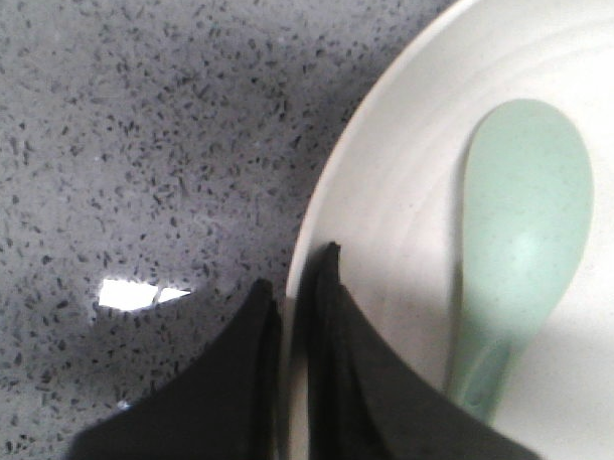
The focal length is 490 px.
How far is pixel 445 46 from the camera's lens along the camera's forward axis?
12.8 centimetres

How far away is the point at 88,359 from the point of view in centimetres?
14.0

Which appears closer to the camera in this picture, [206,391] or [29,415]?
[206,391]

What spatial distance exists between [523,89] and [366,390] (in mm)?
111

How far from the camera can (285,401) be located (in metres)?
0.115

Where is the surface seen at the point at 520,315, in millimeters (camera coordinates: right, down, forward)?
(64, 25, 150)

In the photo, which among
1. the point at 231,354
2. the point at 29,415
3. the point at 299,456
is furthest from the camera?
the point at 29,415

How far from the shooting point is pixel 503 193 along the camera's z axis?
0.146 m

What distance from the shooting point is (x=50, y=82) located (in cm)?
13.8

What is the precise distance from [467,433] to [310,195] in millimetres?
88

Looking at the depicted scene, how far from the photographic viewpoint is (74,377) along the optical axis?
5.48 inches

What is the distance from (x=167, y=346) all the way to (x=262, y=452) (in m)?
0.072

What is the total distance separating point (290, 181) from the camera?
143mm

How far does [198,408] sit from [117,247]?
0.084 metres

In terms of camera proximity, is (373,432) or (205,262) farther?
(205,262)

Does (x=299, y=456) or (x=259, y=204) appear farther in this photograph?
(x=259, y=204)

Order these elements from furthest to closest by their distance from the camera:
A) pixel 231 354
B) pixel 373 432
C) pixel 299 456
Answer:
pixel 299 456, pixel 231 354, pixel 373 432

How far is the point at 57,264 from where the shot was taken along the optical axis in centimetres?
13.9

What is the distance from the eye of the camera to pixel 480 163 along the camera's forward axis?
0.481 feet

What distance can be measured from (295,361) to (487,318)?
6.5 cm

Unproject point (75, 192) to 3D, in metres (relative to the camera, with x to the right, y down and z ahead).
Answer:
(-0.065, -0.011, 0.139)

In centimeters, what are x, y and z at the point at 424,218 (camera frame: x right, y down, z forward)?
(3.6, -0.3, 15.0)
